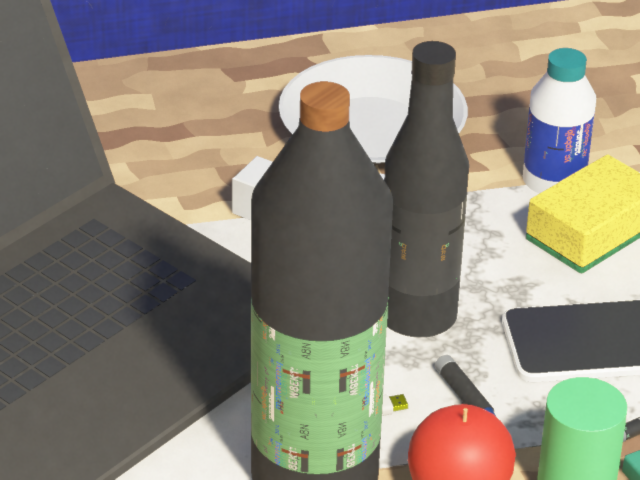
Looking at this photo, what's the depth of the sponge at (587,214)? Reply in plain English.
Answer: I'd estimate 163 cm.
How far from the bottle at (427,200) is the marker at (461,383)? Reply in plain English.
Answer: Best guess: 13 cm.
What's the z-distance of the marker at (461,383) from the camera? Reply in plain English.
Answer: The marker at (461,383) sits about 151 cm away.
Please compare the bottle at (427,200) and the spot at (239,156) and say which is nearer to the camera. Reply in plain English.
Answer: The bottle at (427,200), it seems.
distance camera the spot at (451,148)
Reply in plain English.
Answer: The depth is 148 cm.
